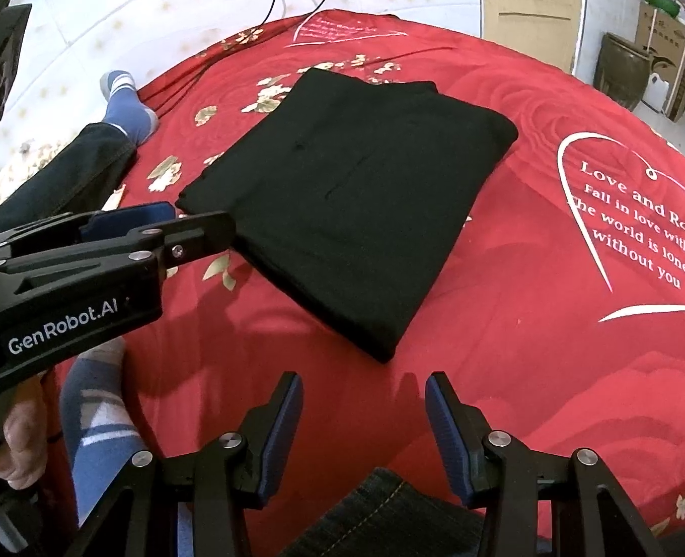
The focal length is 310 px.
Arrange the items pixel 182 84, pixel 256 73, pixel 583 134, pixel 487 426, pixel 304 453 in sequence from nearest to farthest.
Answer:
pixel 487 426
pixel 304 453
pixel 583 134
pixel 256 73
pixel 182 84

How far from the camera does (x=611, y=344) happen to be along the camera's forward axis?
0.122 meters

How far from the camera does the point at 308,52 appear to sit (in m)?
0.398

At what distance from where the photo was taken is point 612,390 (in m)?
0.110

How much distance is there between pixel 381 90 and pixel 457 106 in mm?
70

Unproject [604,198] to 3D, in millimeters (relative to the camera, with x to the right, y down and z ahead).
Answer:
(198, -67, 168)

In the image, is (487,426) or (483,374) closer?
(487,426)

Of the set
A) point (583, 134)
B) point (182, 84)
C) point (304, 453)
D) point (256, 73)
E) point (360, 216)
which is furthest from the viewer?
point (182, 84)

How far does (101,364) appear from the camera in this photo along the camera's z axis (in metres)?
0.147

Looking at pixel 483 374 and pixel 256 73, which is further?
pixel 256 73

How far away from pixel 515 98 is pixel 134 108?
1.767 ft

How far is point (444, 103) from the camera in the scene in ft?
0.686

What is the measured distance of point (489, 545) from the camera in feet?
0.127

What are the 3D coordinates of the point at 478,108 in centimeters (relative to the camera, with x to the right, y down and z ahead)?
(10.2, -13.4, 19.6)

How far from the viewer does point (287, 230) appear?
0.551 ft

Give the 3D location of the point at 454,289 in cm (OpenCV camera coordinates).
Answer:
(6.1, 0.5, 16.2)

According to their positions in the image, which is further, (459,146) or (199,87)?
(199,87)

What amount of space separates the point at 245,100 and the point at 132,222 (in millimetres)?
286

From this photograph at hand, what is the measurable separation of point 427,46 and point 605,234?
36.3cm

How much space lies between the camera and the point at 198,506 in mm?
49

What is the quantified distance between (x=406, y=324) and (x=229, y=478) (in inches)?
4.15

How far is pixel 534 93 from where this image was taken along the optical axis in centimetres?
24.6

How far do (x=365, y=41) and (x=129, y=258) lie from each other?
50.3 centimetres
